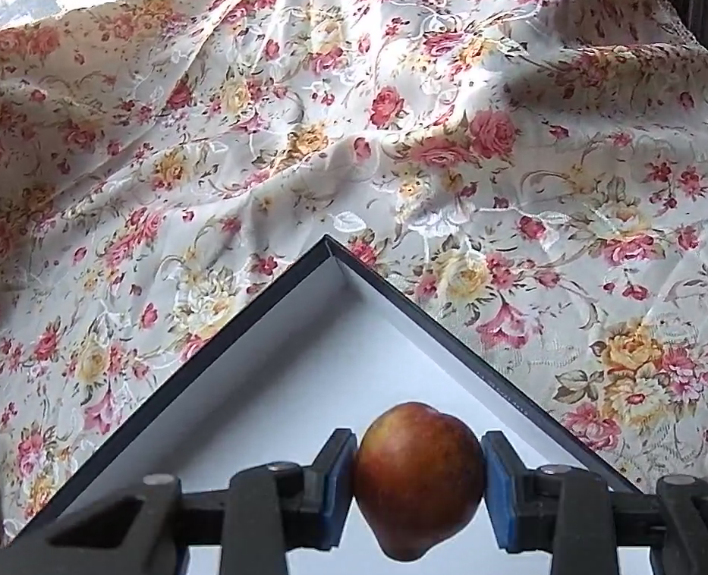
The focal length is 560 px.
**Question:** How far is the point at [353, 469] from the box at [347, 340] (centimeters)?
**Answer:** 14.9 cm.

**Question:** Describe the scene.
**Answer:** A gripper holds a reddish, rounded fruit-like object between its two jaws. Below it is a shallow white container with a dark rim, set on a pale cloth printed with pink, red and yellow flowers. Bright light falls across parts of the cloth.

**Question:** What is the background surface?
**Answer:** A floral-patterned cloth

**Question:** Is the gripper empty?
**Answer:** No, it is holding a reddish, rounded object.

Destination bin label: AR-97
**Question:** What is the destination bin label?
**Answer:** AR-97

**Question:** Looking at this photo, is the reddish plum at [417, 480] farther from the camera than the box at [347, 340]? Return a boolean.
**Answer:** False

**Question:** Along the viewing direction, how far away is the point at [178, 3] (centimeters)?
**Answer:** 46.1 cm.

